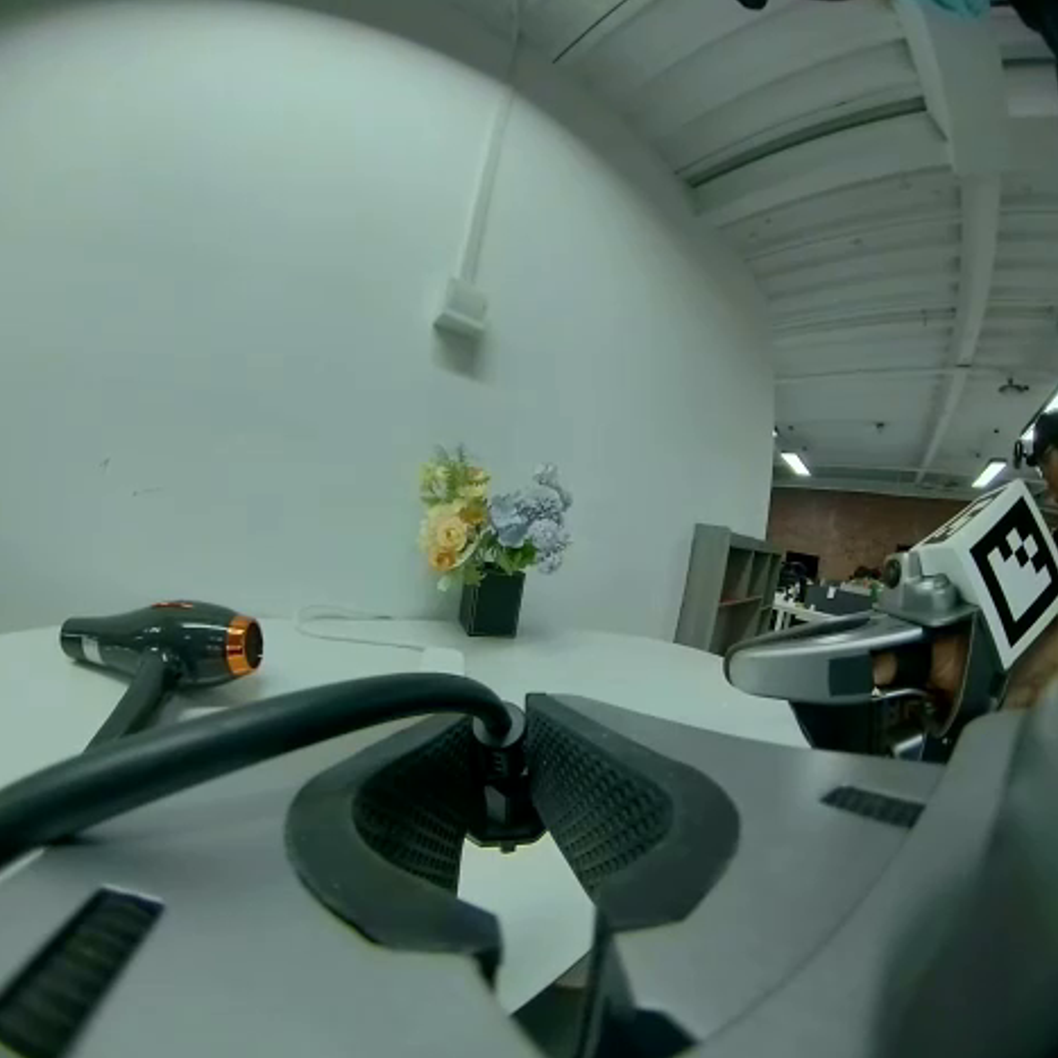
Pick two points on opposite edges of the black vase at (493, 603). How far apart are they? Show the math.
Physical span ≈ 10.5 cm
Opposite edges: (461, 603), (519, 603)
Span in pixels = 519 - 461 = 58 px
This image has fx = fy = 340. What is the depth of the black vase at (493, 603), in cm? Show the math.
Depth = focal length × physical span / span in pixels = 340 × 10.5 / 58 = 61.6 cm
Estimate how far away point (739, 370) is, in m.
1.369
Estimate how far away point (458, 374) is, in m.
0.632
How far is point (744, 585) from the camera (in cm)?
129.1
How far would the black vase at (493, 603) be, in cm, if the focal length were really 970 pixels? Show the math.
Depth = focal length × physical span / span in pixels = 970 × 10.5 / 58 = 175.6 cm
